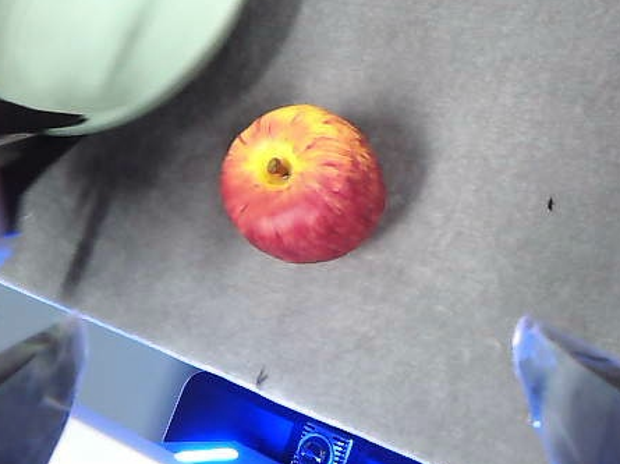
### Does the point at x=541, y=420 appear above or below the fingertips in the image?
In the image, the point at x=541, y=420 is below the fingertips.

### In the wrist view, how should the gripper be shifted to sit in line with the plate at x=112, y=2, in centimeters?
About 12.3cm left and 5.3cm up.

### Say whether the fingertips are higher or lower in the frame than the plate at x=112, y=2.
The fingertips are lower in the frame.

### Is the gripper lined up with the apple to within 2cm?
Yes

